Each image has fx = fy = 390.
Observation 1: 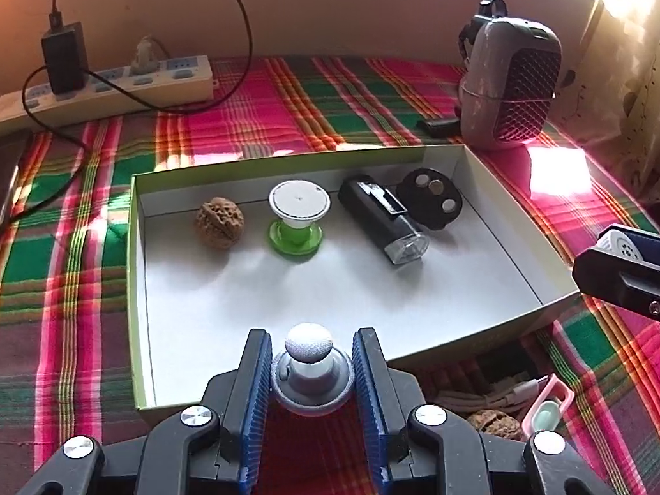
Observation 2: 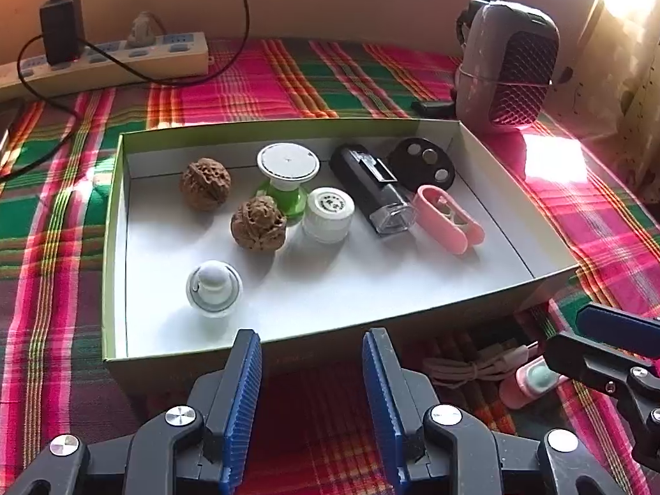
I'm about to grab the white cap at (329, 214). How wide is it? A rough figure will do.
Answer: 1 in
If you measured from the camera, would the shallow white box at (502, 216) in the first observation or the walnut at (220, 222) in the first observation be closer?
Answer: The walnut
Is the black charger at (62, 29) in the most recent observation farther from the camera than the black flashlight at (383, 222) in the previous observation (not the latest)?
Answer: Yes
